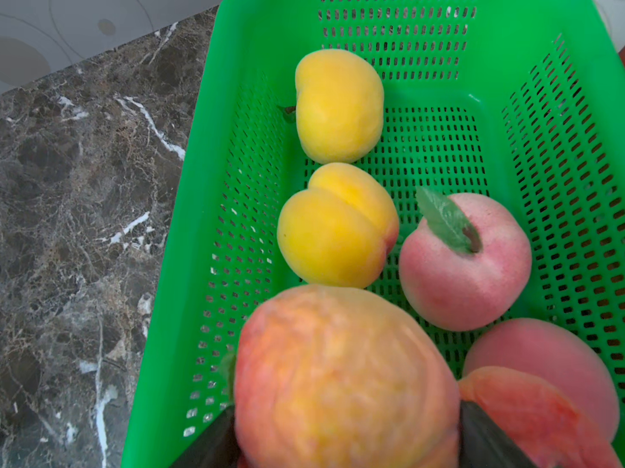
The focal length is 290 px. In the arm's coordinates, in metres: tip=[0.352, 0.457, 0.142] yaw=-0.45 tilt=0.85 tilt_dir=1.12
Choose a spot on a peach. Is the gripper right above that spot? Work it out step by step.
Peach: pixel (348, 400)
Where the gripper would land: (352, 417)
Gap right in the picture ≈ -0.001 m
Gap up in the picture ≈ 0.006 m
Picture right, in the arm's axes = (cos(yaw), sin(yaw)) = (cos(-0.45), sin(-0.45)) = (0.900, -0.435)
Picture up, in the arm's axes = (-sin(yaw), cos(yaw)) = (0.435, 0.900)
Move = gap right · picture right + gap up · picture up = -0.001 · (0.900, -0.435) + 0.006 · (0.435, 0.900) = (0.002, 0.006) m
Target = tip + move = (0.352, 0.457) + (0.002, 0.006) = (0.354, 0.463) m
Distance to move = √(0.002² + 0.006²) = 0.006 m
Lined up (within 0.02 m)? 0.006 < 0.02, so yes
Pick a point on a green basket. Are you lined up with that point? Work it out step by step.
Green basket: pixel (516, 120)
Where the gripper would land: (352, 417)
Gap right in the picture ≈ 0.142 m
Gap up in the picture ≈ 0.207 m
Picture right, in the arm's axes = (cos(yaw), sin(yaw)) = (cos(-0.45), sin(-0.45)) = (0.900, -0.435)
Picture up, in the arm's axes = (-sin(yaw), cos(yaw)) = (0.435, 0.900)
Move = gap right · picture right + gap up · picture up = 0.142 · (0.900, -0.435) + 0.207 · (0.435, 0.900) = (0.218, 0.125) m
Target = tip + move = (0.352, 0.457) + (0.218, 0.125) = (0.570, 0.582) m
Distance to move = √(0.218² + 0.125²) = 0.251 m
Lined up (within 0.02 m)? 0.251 ≥ 0.02, so no
